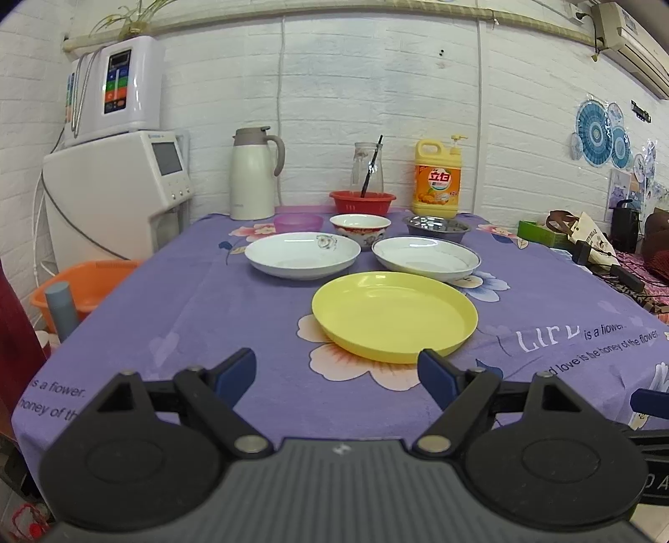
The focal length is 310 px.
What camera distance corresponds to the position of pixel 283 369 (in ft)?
0.853

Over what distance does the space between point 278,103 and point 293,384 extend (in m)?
0.859

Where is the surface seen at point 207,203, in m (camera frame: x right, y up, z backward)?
(-0.439, 0.238, -0.904)

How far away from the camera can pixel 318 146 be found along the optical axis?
0.892m

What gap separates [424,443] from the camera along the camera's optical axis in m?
0.061

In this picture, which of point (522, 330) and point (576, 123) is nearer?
point (522, 330)

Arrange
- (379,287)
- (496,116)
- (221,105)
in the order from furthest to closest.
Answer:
(496,116) > (221,105) > (379,287)

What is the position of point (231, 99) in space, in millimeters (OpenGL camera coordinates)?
(-347, 545, -793)

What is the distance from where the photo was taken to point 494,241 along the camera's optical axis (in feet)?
2.205

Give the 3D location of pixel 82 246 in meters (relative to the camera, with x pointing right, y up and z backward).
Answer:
(-0.755, 0.090, -0.654)

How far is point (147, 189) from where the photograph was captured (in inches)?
25.26

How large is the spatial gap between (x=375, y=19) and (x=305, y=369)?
1.033 m

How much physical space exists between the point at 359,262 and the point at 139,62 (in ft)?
2.540

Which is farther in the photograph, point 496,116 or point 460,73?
point 496,116

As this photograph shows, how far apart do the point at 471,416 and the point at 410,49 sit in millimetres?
1077

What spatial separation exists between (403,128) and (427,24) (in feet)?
1.342

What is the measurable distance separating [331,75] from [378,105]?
17.5 centimetres

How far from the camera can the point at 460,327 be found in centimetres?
31.9

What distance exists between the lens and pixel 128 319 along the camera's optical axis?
0.310 meters

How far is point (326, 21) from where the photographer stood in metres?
0.729

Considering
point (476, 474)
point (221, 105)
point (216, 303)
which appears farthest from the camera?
point (221, 105)

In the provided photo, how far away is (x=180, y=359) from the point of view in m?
0.260

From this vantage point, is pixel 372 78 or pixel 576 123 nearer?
pixel 372 78
